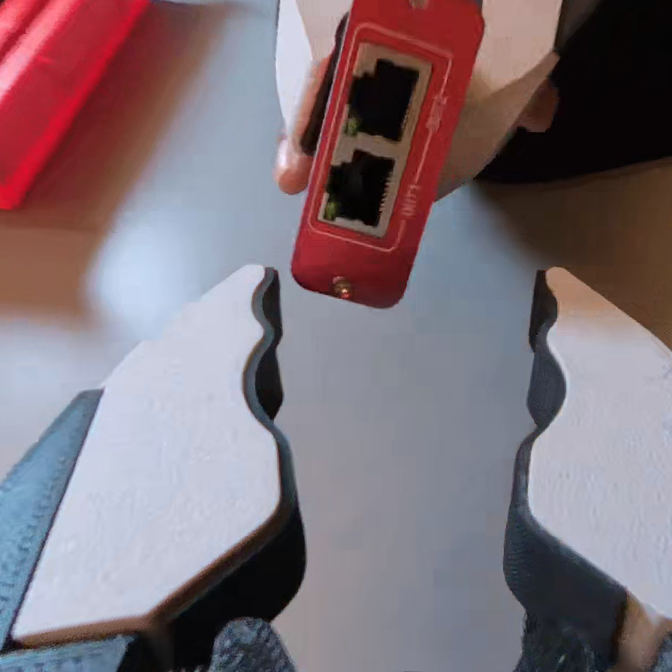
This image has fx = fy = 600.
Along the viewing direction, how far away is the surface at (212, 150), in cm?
Looking through the camera, the surface at (212, 150) is about 32.9 centimeters away.
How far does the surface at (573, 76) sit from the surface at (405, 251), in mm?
The surface at (573, 76) lies at a distance from the surface at (405, 251) of about 227 millimeters.
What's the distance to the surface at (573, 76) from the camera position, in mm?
The surface at (573, 76) is at a depth of 284 millimeters.
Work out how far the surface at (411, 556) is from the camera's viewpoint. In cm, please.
From where the picture was taken, the surface at (411, 556) is about 21.1 centimeters away.
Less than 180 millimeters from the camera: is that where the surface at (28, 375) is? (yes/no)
no
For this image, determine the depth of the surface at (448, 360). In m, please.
The surface at (448, 360) appears at a camera distance of 0.245 meters.
